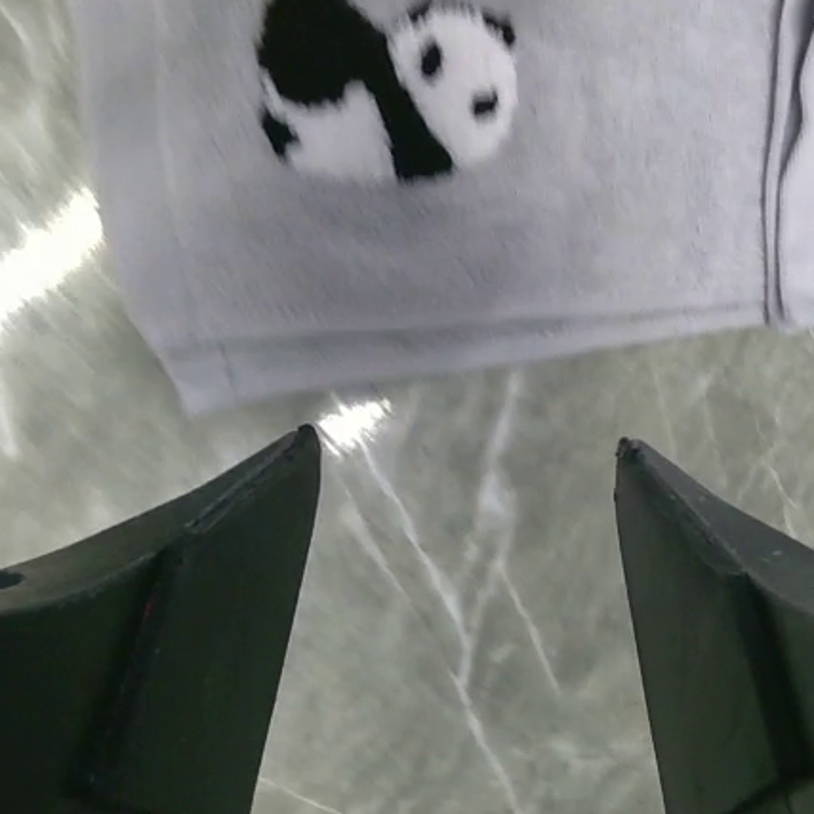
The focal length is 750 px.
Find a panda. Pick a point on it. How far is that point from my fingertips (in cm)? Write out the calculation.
Where the fingertips would meet: at (465, 452), depth: about 14.9 cm
Panda: at (407, 101), depth: about 19.3 cm
Ahead = object depth - fingertip depth = 19.3 - 14.9 = 4.4 cm
Right of the fingertips: about -1.7 cm
Down from the fingertips: about -8.6 cm
Straight-line distance = sqrt(ahead^2 + right^2 + down^2) = sqrt(4.4^2 + (-1.7)^2 + (-8.6)^2) = 9.8 cm
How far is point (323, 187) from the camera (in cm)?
19.3
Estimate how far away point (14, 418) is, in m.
0.182
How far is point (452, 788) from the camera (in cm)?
25.4
